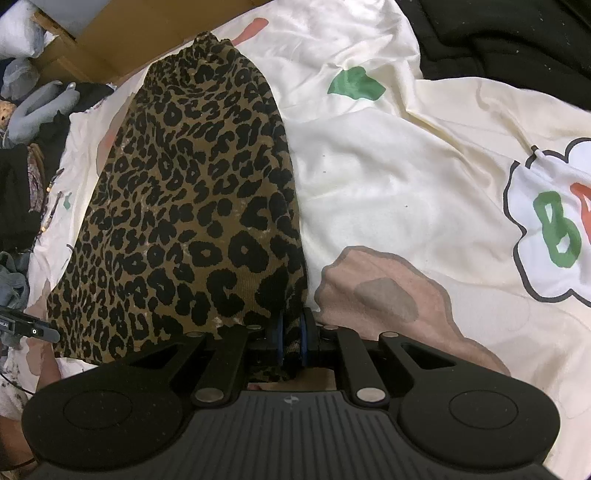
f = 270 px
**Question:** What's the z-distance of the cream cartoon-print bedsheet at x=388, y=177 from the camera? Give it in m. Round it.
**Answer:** Around 0.16 meters.

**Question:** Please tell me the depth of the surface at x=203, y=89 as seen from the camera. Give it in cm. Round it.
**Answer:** The camera is 25 centimeters from the surface at x=203, y=89.

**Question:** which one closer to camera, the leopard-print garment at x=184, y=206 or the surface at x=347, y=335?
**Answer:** the surface at x=347, y=335

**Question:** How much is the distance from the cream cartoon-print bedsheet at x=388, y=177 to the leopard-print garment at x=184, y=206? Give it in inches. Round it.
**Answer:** About 6 inches, straight-line.

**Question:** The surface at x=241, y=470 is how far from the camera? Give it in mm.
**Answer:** The depth is 36 millimeters.

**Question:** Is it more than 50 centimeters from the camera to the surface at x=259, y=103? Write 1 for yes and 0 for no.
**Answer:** 0

